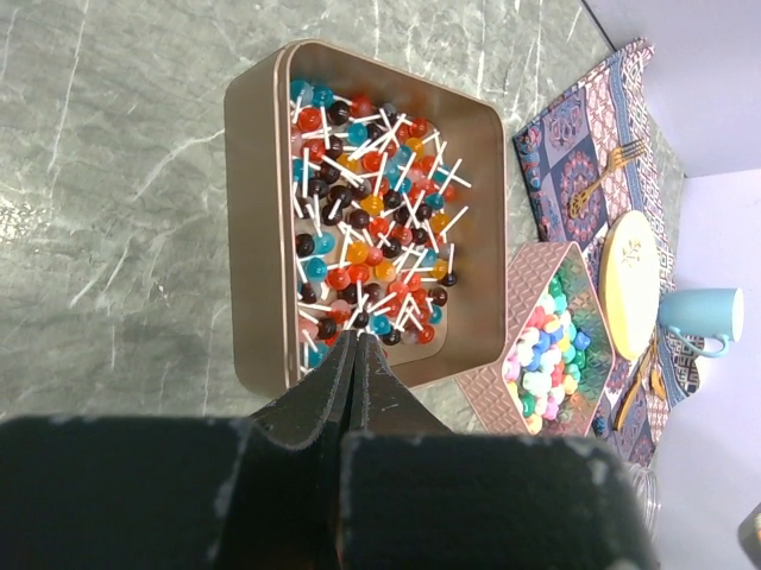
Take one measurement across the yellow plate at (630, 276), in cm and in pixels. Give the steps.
Real size ~ 20.3 cm
Edge pixels: (629, 213), (629, 359)
Apparent size = 359 - 213 = 146 px
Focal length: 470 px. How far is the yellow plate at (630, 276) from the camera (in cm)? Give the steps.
Distance = focal length * real size / apparent size = 470 * 20.3 / 146 = 65.3 cm
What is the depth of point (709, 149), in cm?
79.8
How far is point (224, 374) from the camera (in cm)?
25.4
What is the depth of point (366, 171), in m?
0.31
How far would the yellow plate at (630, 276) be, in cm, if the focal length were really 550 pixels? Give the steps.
Distance = focal length * real size / apparent size = 550 * 20.3 / 146 = 76.5 cm
